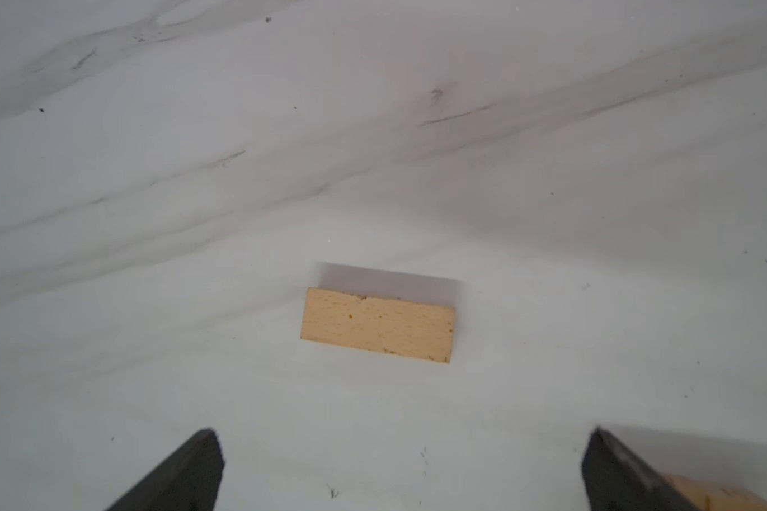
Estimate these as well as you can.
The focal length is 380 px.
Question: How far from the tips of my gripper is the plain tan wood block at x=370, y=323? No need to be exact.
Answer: 4 inches

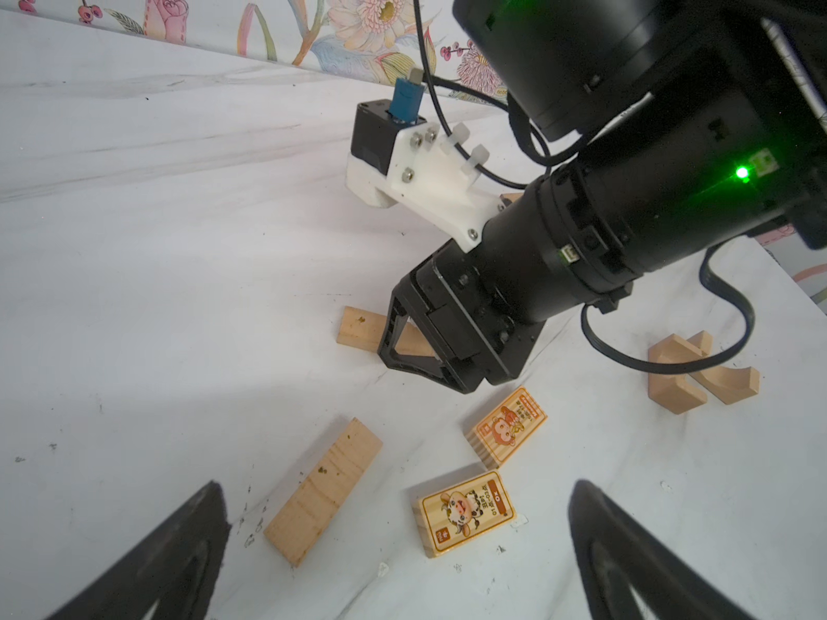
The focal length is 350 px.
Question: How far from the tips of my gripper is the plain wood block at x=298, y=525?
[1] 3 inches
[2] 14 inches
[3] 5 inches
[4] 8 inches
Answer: 3

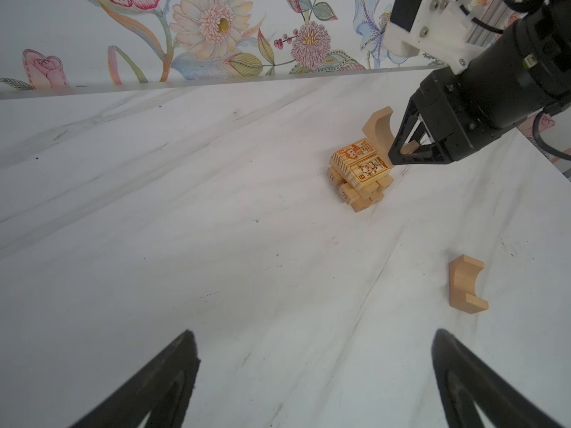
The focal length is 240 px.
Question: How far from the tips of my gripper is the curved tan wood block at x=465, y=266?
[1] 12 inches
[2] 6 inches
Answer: 1

